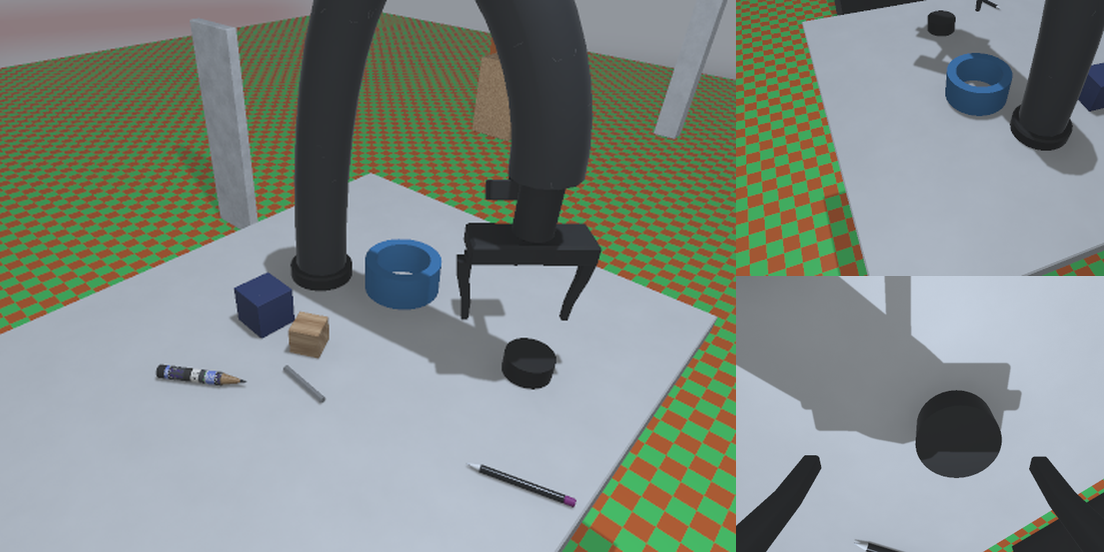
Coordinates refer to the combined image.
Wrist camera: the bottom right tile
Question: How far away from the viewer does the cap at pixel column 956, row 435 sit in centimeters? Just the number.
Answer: 17.1

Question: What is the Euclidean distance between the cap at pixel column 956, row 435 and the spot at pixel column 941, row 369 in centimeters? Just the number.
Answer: 4.7

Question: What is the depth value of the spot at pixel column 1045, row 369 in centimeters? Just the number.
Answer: 17.7

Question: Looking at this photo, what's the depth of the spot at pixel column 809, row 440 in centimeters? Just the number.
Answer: 20.7

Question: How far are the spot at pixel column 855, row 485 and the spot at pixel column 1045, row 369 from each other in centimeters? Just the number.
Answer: 18.0

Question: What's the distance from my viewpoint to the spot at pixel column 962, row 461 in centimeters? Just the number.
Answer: 18.1

